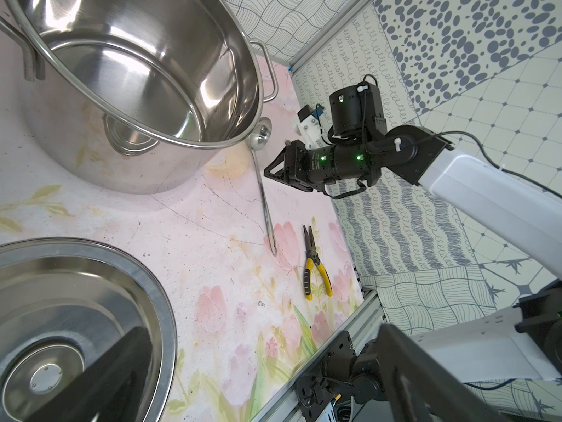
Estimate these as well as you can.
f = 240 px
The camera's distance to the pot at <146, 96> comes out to 404 millimeters.
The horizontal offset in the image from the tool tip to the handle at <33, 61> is 188 millimeters to the left.
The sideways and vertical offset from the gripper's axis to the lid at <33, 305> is 234 millimeters to the left and 107 millimeters down.
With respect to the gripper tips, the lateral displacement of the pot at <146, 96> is 199 millimeters to the left.
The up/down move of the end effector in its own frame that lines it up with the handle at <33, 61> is 98 millimeters up.
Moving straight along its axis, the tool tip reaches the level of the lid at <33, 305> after 109 millimeters.
